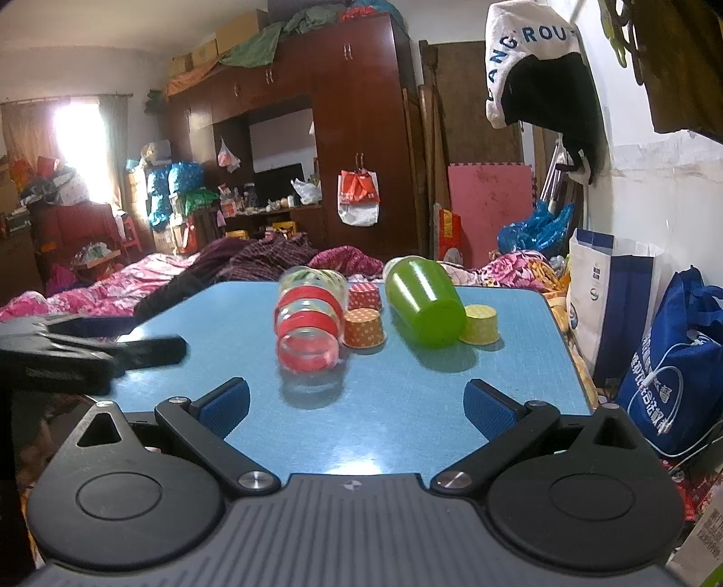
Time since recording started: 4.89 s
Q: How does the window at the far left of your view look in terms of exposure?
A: Overexposed, glaring white
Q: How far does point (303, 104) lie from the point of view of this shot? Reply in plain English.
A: 2.7m or so.
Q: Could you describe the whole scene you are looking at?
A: I see a cluttered room with a blue table in front of me, holding a green cup-like object, a clear and red one, and a few small round pieces. Behind it are patterned fabrics and a tall dark brown cabinet with boxes and cloths piled on top. Bags sit along the white wall on the right, and a bright window is on the left.
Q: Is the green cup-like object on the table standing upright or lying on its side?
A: Lying on its side
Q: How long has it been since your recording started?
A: 4.89 s
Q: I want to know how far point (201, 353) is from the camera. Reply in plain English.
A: Point (201, 353) sits about 0.4m away.
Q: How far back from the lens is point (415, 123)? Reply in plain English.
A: It's about 2.4m away.
